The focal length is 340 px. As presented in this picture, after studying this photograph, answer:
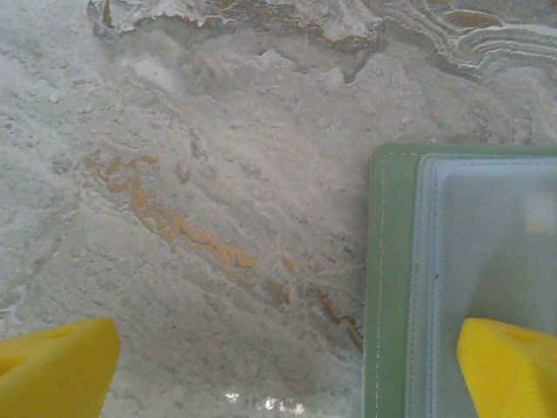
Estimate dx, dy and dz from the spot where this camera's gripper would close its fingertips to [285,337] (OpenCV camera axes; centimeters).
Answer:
(-0.1, 0.6, 1.7)

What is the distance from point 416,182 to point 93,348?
3.84 inches

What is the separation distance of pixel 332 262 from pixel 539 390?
0.06m

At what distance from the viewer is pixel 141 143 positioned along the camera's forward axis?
12.0 centimetres

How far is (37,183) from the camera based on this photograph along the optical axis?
125mm

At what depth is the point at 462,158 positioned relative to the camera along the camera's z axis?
10.0cm

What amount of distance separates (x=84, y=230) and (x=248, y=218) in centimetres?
6.0

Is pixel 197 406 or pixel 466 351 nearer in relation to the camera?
pixel 466 351

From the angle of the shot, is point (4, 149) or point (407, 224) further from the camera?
point (4, 149)

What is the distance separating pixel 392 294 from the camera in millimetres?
102

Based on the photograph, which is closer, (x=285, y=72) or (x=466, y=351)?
(x=466, y=351)

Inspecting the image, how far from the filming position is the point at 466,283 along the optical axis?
0.10 meters

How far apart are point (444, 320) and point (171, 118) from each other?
109mm

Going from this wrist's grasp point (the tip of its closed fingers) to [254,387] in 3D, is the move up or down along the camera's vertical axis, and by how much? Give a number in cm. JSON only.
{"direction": "down", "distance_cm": 2.3}

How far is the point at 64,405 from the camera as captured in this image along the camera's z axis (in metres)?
0.07

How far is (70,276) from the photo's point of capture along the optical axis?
0.398 ft

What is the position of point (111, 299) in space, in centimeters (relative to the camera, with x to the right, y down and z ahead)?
(-6.0, 3.1, 11.9)

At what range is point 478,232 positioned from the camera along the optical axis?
0.10m

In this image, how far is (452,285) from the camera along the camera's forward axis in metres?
0.10

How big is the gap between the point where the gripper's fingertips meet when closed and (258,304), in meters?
0.02

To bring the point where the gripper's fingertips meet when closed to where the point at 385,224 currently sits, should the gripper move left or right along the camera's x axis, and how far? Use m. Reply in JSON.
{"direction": "right", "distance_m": 0.030}

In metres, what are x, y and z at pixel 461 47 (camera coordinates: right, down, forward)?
(0.056, -0.051, 0.107)

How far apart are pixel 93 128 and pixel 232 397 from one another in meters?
0.11

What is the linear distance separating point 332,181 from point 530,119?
0.206 ft

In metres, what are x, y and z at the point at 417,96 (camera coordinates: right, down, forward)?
(0.043, -0.036, 0.108)
